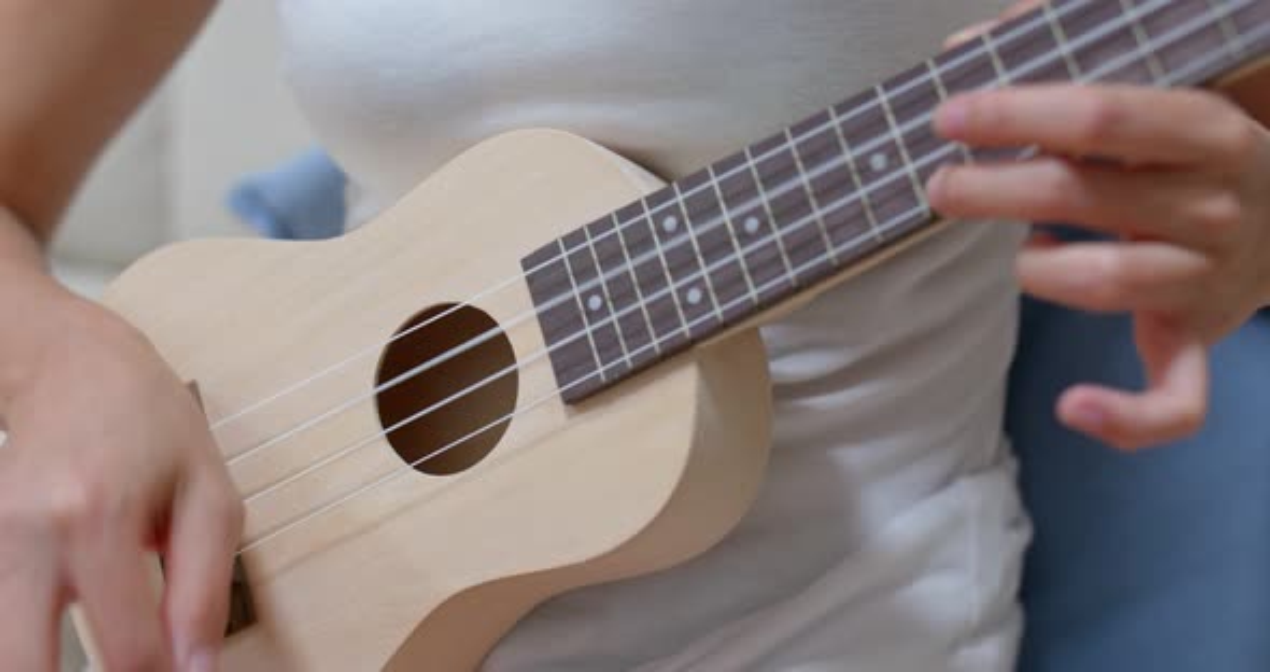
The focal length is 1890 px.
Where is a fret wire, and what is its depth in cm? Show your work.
Position in the image: (582, 306)
Endpoints: (558, 238), (605, 380)
Size in pixels = √((605 - 558)² + (380 - 238)²) = 150 px
True size ≈ 4.3 cm
Depth = focal length × true size / size in pixels = 1890 × 4.3 / 150 = 54.2 cm
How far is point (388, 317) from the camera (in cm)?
58.2
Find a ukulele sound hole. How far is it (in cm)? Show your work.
Position in the image: (446, 388)
Endpoints: (431, 472), (463, 306)
Size in pixels = √((463 - 431)² + (472 - 306)²) = 169 px
True size ≈ 5.4 cm
Depth = focal length × true size / size in pixels = 1890 × 5.4 / 169 = 60.4 cm
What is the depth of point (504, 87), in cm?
58.5
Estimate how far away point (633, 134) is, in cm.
57.6
